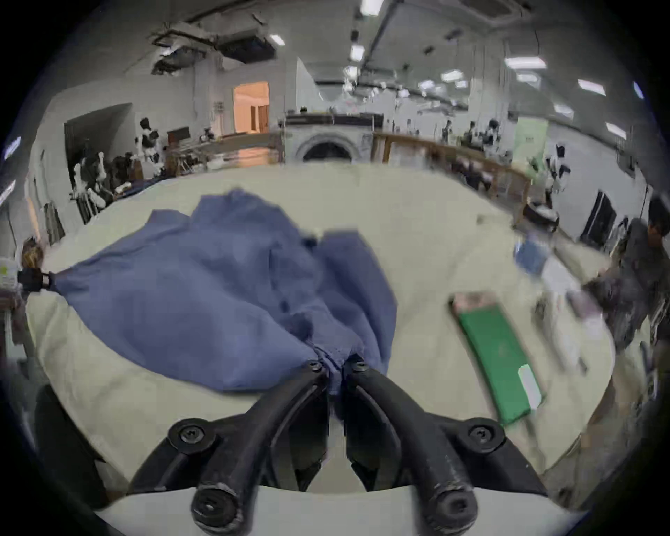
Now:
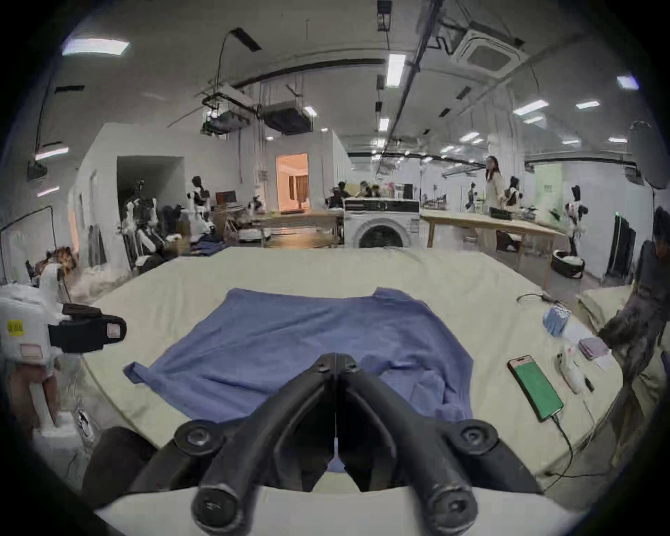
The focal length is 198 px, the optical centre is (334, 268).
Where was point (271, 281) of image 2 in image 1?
[175, 200]
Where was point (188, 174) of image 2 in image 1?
[137, 118]
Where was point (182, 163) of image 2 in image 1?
[131, 110]
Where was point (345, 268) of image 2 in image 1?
[260, 178]
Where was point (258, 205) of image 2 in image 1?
[210, 137]
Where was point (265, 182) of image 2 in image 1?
[221, 114]
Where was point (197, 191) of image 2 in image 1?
[145, 133]
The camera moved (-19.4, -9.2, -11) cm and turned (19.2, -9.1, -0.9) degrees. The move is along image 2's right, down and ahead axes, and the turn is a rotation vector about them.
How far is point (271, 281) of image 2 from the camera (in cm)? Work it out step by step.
Match in image 1: (175, 200)
Lens distortion: too large to triangulate
Estimated depth ≈ 71.8 cm
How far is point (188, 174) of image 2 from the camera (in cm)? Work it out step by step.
Match in image 1: (137, 118)
Lens distortion: too large to triangulate
Estimated depth ≈ 379.8 cm
